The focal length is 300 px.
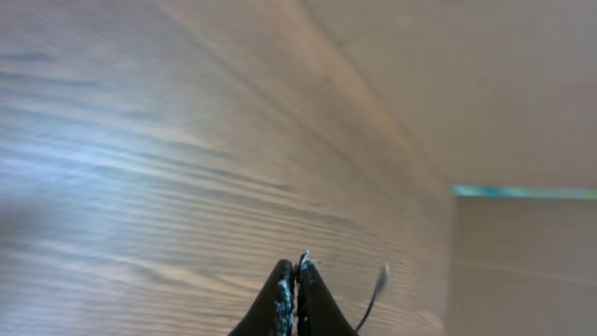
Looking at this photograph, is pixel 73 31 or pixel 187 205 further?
pixel 187 205

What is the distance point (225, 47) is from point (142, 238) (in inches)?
8.21

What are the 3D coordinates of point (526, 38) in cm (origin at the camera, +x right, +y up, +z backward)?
(31.2, 17.8, -41.2)

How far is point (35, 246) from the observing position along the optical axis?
0.201m

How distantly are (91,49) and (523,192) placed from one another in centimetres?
105.7

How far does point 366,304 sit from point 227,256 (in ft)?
1.050

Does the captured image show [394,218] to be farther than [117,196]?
Yes

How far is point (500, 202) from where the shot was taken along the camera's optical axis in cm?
91.2

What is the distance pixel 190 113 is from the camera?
0.955 ft

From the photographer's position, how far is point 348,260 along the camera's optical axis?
490 millimetres

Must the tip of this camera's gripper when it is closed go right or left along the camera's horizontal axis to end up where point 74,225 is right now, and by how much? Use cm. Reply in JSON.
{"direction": "left", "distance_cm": 16.2}

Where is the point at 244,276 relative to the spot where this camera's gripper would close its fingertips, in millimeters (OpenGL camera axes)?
(-59, -85, -237)

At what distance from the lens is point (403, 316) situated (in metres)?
0.644

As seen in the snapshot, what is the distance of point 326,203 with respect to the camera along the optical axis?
45.0 cm

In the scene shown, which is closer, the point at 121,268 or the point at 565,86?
the point at 121,268

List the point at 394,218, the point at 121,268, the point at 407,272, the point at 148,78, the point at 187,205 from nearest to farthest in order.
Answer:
the point at 121,268, the point at 148,78, the point at 187,205, the point at 394,218, the point at 407,272

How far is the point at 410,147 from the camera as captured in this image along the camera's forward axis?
711 mm

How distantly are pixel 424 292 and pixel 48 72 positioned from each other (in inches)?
32.03

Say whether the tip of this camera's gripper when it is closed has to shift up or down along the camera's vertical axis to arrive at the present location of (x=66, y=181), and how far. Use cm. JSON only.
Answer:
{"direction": "up", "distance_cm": 2.4}

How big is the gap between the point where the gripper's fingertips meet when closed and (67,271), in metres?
0.206

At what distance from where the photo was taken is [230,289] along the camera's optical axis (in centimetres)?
31.8

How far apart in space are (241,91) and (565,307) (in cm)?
93.3

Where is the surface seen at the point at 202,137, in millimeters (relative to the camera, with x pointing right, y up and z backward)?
(-95, 31, -300)

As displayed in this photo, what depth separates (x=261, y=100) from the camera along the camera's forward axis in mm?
361

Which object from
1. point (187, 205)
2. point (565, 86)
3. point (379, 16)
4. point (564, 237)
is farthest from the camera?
point (564, 237)

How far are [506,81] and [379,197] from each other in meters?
0.285

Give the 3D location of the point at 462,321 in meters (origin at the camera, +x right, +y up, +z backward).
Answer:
(0.465, -0.436, -0.856)
